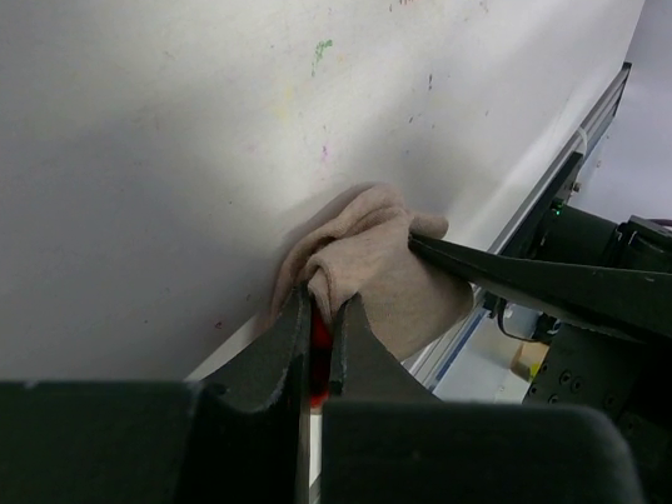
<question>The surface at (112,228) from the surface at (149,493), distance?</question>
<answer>Approximately 7.8 cm.</answer>
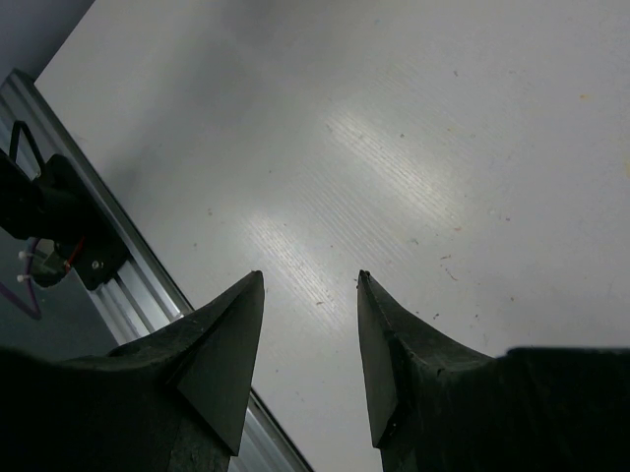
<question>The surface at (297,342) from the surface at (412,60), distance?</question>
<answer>Approximately 30.0 cm.</answer>
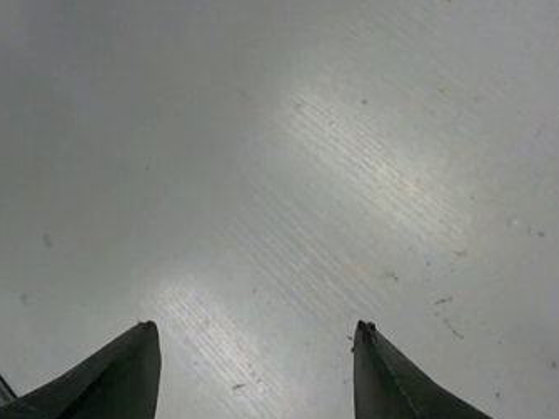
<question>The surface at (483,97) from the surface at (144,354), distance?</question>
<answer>Approximately 28.8 cm.</answer>
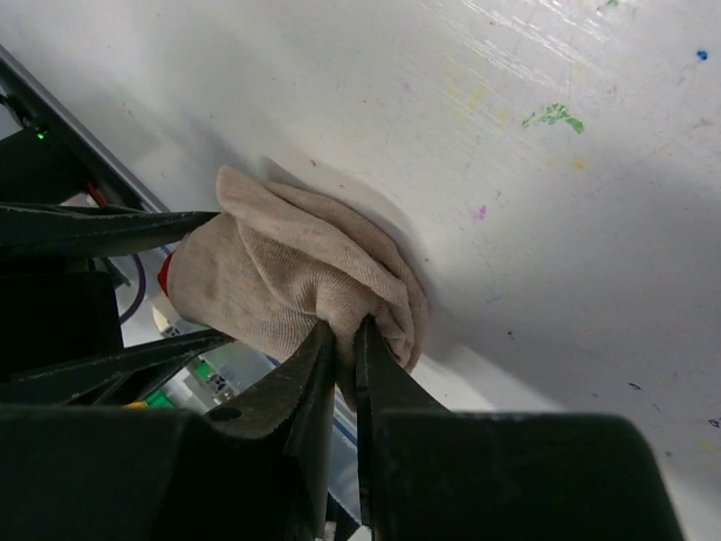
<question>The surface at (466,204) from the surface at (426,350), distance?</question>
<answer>Approximately 7.5 cm.</answer>
